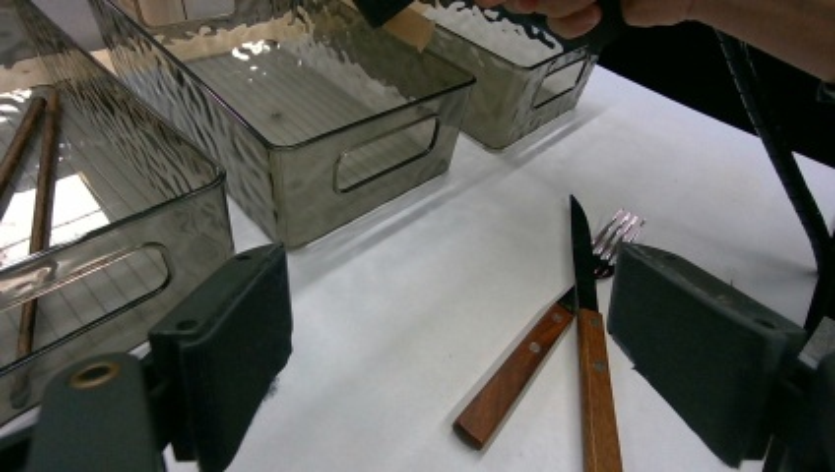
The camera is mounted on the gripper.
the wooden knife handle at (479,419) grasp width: 0.6 inches
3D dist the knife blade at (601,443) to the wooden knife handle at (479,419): 2.3 inches
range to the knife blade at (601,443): 7.7 inches
